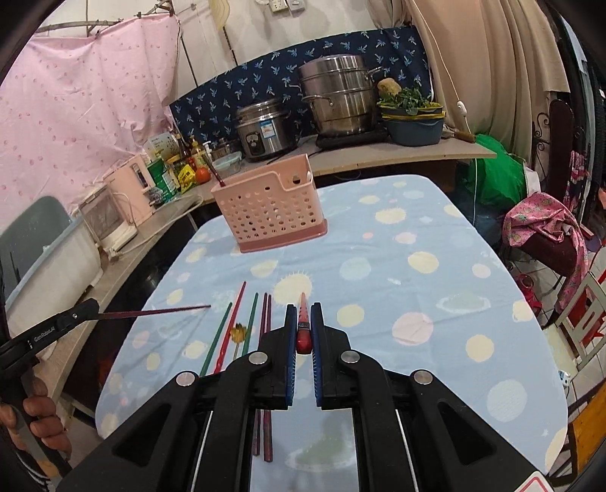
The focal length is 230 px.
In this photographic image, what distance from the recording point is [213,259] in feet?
1.62

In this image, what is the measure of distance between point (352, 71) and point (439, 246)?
0.70 metres

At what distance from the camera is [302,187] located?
386 mm

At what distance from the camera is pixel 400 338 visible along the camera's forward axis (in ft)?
0.77

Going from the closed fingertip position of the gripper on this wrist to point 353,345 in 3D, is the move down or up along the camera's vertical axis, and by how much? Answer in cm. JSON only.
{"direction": "down", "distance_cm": 6.7}

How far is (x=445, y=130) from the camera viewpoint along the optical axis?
2.513 ft

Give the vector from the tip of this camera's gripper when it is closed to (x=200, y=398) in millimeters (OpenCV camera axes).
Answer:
(-32, 7, -73)

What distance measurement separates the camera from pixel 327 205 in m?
0.53

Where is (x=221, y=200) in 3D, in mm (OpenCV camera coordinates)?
(-155, -100, 411)

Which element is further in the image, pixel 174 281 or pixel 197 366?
pixel 174 281

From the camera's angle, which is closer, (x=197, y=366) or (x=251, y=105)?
(x=197, y=366)

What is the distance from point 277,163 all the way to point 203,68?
1.22 m

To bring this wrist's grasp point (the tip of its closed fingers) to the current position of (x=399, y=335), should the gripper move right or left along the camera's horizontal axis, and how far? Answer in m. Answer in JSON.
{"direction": "right", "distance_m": 0.105}

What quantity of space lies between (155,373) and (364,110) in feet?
3.17

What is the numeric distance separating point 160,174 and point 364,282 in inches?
36.67

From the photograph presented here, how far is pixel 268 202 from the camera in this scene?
1.320 feet

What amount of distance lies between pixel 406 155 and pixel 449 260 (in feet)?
1.48

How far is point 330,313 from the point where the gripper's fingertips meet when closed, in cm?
17.4

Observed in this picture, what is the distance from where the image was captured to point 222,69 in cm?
98.3

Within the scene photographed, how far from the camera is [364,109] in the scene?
0.73 meters

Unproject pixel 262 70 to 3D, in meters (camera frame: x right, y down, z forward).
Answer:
(-0.215, -0.936, 0.907)

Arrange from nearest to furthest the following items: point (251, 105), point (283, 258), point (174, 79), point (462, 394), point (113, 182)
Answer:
point (462, 394) < point (283, 258) < point (113, 182) < point (251, 105) < point (174, 79)

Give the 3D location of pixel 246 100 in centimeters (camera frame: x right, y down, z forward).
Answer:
(-31.0, -82.1, 102.9)

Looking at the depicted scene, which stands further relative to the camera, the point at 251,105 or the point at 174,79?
the point at 174,79

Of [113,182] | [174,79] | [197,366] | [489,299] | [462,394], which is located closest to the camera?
[462,394]

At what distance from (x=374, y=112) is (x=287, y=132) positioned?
0.39 metres

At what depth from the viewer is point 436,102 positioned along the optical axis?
81.5 cm
